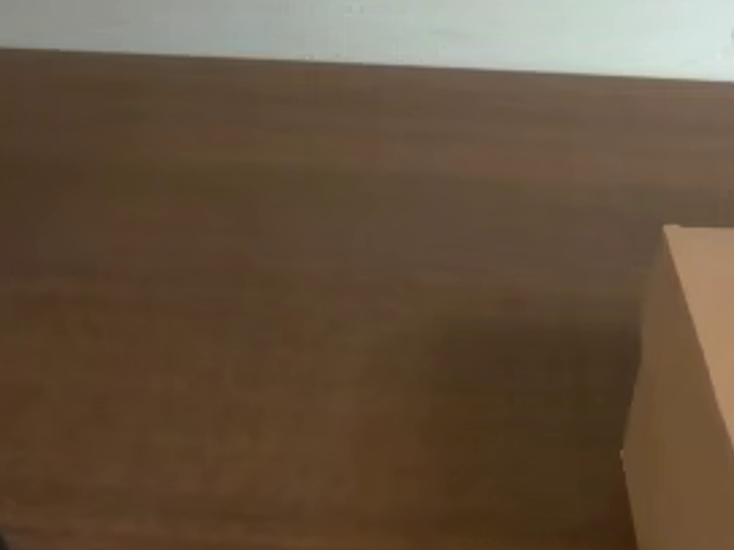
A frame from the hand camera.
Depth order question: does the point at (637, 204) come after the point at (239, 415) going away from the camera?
Yes
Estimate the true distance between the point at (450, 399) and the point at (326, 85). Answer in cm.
About 31.1 centimeters
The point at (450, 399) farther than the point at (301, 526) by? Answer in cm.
About 4.6 centimeters
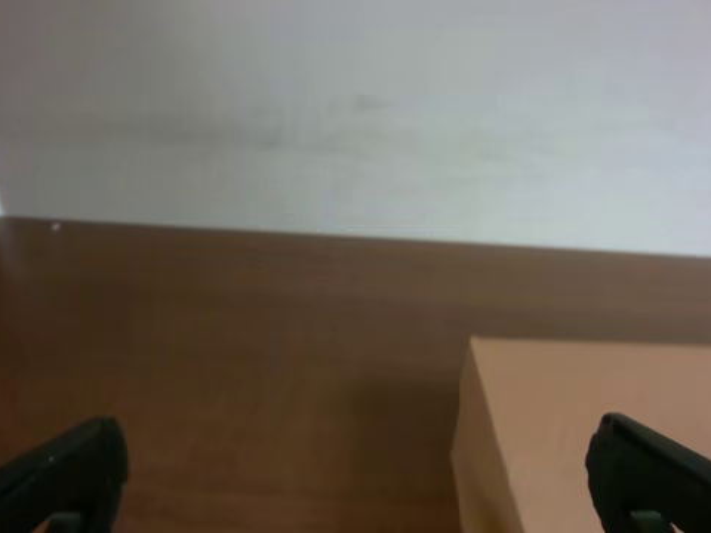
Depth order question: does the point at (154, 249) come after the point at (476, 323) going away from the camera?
Yes
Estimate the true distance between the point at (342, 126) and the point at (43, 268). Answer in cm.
About 38.4 centimeters
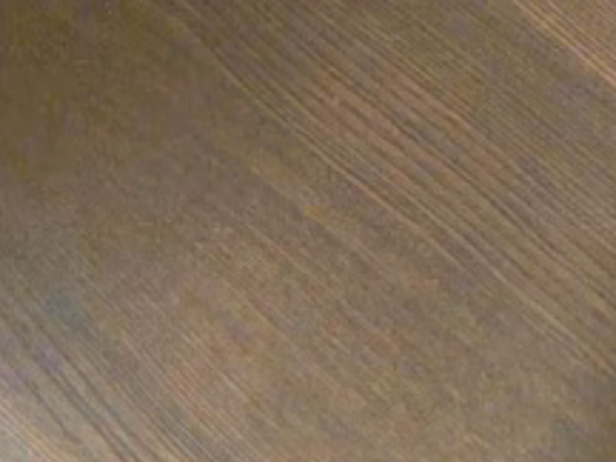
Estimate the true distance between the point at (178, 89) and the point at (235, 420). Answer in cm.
About 15.4 centimeters
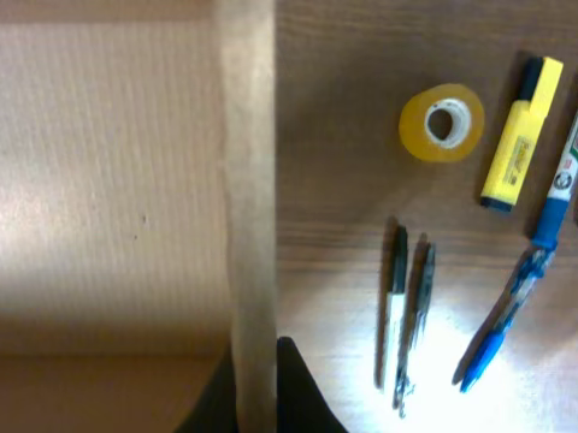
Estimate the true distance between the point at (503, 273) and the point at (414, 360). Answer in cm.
About 10.1 centimeters
